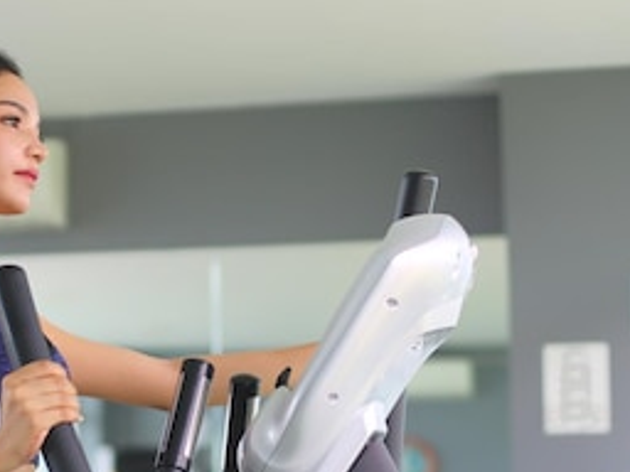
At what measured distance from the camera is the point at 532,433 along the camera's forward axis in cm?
572

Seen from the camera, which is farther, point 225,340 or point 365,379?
point 225,340

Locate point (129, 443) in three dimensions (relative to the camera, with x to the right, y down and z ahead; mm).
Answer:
(-585, 656, 6088)

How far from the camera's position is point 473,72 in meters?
5.89

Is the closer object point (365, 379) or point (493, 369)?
point (365, 379)

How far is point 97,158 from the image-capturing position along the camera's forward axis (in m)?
6.37

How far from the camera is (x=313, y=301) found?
6.24 m

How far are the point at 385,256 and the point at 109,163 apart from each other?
16.3 ft

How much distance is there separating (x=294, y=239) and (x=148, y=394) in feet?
13.6

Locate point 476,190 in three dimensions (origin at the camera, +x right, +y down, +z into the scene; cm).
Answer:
(50, -14, 616)

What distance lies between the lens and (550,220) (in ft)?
19.1

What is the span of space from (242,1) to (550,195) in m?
1.30

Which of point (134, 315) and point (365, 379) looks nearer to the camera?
point (365, 379)

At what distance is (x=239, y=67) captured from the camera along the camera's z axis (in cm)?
577

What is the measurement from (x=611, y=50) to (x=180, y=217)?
150cm

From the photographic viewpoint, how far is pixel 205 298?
6252 mm

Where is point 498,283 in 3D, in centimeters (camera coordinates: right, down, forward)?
(56, 15, 603)

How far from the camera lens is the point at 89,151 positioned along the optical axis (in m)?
6.37

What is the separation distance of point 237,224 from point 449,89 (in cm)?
80

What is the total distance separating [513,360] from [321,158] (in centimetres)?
98

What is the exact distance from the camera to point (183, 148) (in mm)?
6344
